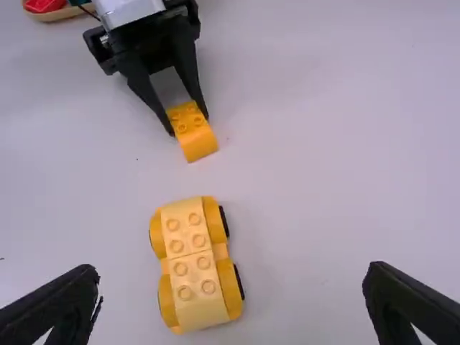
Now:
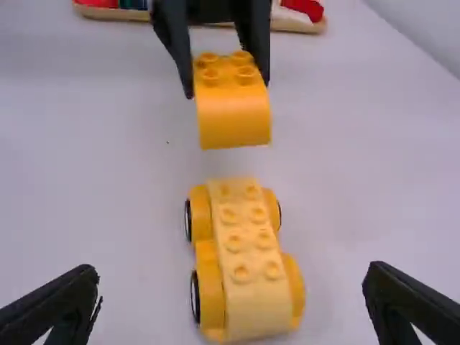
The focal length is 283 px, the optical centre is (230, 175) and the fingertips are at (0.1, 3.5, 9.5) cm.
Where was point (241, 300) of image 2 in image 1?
[185, 311]
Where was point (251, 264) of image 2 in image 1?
[192, 285]
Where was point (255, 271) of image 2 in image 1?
[195, 289]
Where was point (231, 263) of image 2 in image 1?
[177, 285]
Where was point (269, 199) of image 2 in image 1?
[212, 219]
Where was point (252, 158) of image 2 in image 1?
[206, 166]
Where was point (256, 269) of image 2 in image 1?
[196, 288]
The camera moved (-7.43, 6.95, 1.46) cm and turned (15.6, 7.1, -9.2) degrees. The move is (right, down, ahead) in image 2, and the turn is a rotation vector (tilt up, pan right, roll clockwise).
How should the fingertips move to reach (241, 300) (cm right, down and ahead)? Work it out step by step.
Match in image 1: (185, 311)
Lens distortion: small
With the camera's turn undone = (185, 311) rotated by (-15.6, -7.1, 9.2) degrees = (101, 416)
Disparity in x = 101 − 241 = -140 px
Pixels from centre = 101 − 230 = -129 px
Depth = (focal length × move right − pixels from centre × move ahead) ÷ disparity = (283 × (-7.43) − (-129) × 1.46) ÷ (-140) = (-2102.69 − (-188.34)) ÷ (-140) = -1914.35 ÷ (-140) = 13.7 cm
Right of the camera = (x − centre x) × depth ÷ focal length = (241 − 230) × 13.7 ÷ 283 = 0.5 cm
Down from the camera = (y − centre y) × depth ÷ focal length = (300 − 175) × 13.7 ÷ 283 = 6.1 cm
Offset = (right, down, depth) − fingertips = (0.5, 6.1, 13.7) − (0.1, 3.5, 9.5) = (0.4, 2.6, 4.2) cm
Between the fingers? no
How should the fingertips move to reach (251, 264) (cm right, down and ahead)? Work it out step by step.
Match in image 1: (192, 285)
Lens distortion: small
With the camera's turn undone = (192, 285) rotated by (-15.6, -7.1, 9.2) degrees = (118, 380)
Disparity in x = 118 − 251 = -133 px
Pixels from centre = 118 − 230 = -112 px
Depth = (focal length × move right − pixels from centre × move ahead) ÷ disparity = (283 × (-7.43) − (-112) × 1.46) ÷ (-133) = (-2102.69 − (-163.52)) ÷ (-133) = -1939.17 ÷ (-133) = 14.6 cm
Right of the camera = (x − centre x) × depth ÷ focal length = (251 − 230) × 14.6 ÷ 283 = 1.1 cm
Down from the camera = (y − centre y) × depth ÷ focal length = (264 − 175) × 14.6 ÷ 283 = 4.6 cm
Offset = (right, down, depth) − fingertips = (1.1, 4.6, 14.6) − (0.1, 3.5, 9.5) = (1.0, 1.1, 5.1) cm
Between the fingers? no
